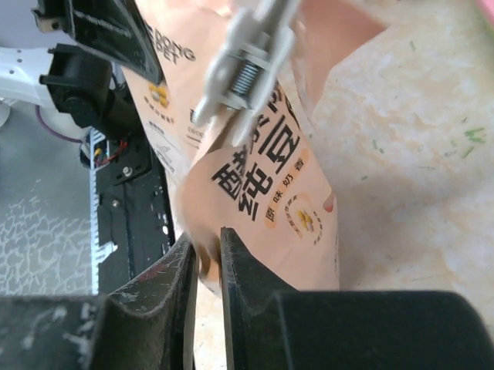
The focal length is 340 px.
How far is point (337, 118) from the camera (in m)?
0.38
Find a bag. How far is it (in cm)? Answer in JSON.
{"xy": [214, 194], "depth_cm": 13.5}
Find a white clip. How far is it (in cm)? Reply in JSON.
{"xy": [251, 58], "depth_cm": 11.1}
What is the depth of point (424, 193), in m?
0.31
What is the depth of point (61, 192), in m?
0.56
